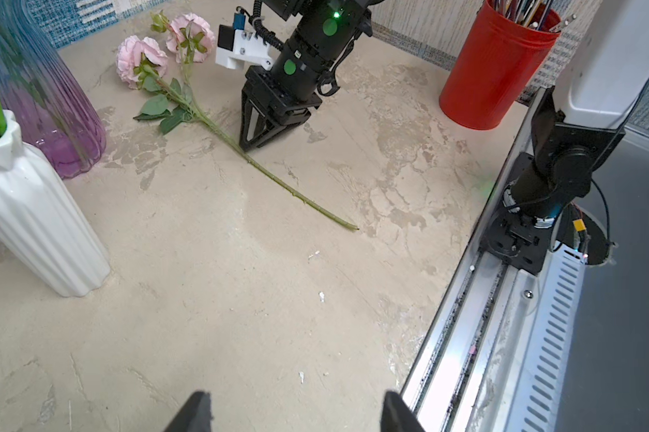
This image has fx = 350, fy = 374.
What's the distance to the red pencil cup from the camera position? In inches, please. 18.8 inches
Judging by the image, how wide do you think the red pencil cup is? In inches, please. 4.1 inches
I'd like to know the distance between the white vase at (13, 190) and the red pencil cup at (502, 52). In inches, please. 22.4 inches
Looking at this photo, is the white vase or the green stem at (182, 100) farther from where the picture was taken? the green stem
